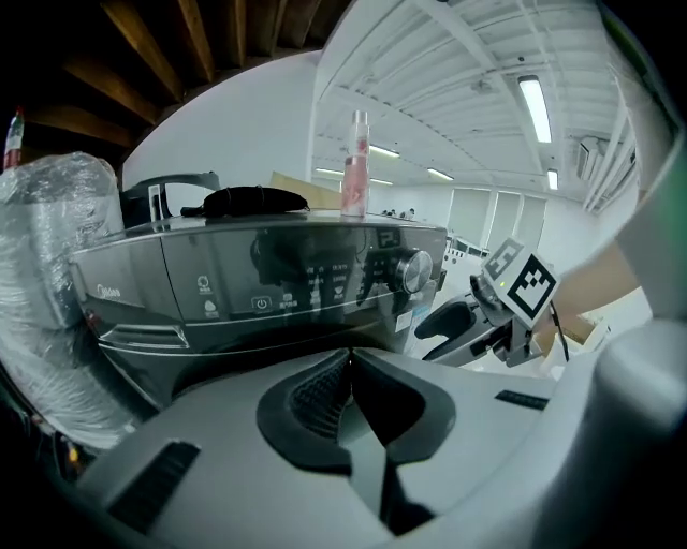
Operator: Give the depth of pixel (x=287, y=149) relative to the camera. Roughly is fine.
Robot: Approximately 46 inches.
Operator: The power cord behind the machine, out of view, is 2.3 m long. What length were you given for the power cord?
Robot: The power cord is 2.3 m long.
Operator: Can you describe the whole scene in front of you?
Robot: A dark appliance with a glossy control panel stands in front of your gripper, with a dark item and a clear pinkish bottle on top of it. To the right is another gripper-like device carrying black-and-white square markers, and something wrapped in clear plastic is on the left. Behind them is a bright white room with ceiling lights.
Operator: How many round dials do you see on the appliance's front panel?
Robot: There is one round dial on the front panel.
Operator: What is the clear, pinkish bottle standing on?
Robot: The bottle is standing on top of the dark appliance.
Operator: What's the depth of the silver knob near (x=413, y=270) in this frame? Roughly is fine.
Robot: Approximately 8 inches.
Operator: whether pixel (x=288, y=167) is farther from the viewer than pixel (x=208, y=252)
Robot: Yes.
